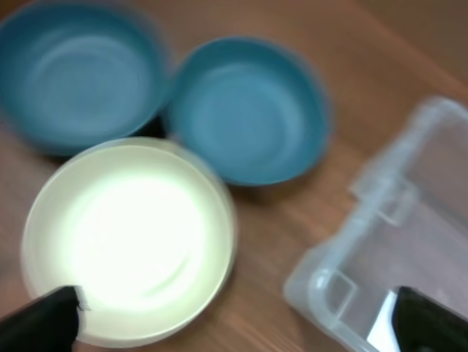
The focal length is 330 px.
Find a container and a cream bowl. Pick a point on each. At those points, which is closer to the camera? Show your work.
Container: at (453, 230), depth ≈ 46.0 cm
Cream bowl: at (130, 236), depth ≈ 37.3 cm
Compare the depths: 37.3 < 46.0
Closer to the camera: cream bowl
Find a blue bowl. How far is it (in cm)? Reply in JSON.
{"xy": [76, 60], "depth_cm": 42.2}
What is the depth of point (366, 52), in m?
0.528
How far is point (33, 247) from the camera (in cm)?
31.6
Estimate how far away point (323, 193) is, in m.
0.438
